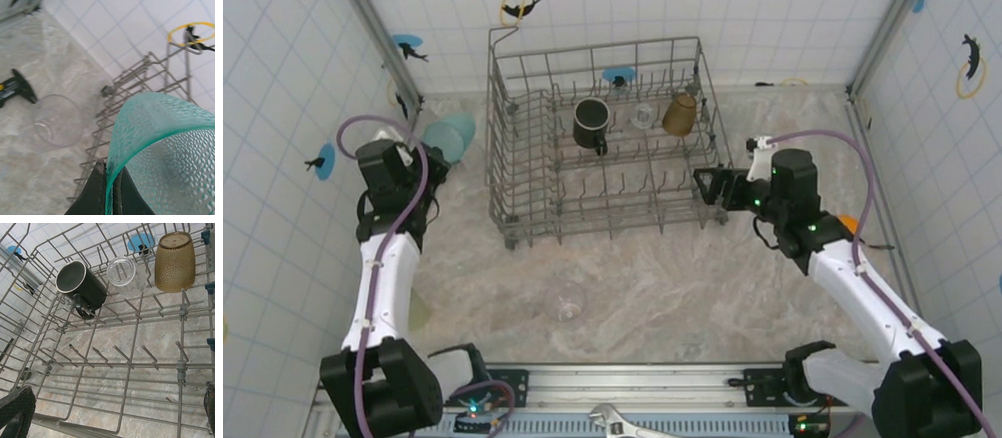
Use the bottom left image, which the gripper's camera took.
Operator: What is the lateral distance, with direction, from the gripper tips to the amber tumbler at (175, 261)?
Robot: About 8.9cm to the right, I think.
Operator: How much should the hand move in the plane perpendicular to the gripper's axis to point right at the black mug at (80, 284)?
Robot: You'd go 7.7cm to the left and 0.3cm up.
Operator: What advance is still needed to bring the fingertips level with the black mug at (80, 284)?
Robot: The black mug at (80, 284): 28.8cm.
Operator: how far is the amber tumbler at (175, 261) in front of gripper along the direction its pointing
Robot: 22.4cm along the approach axis.
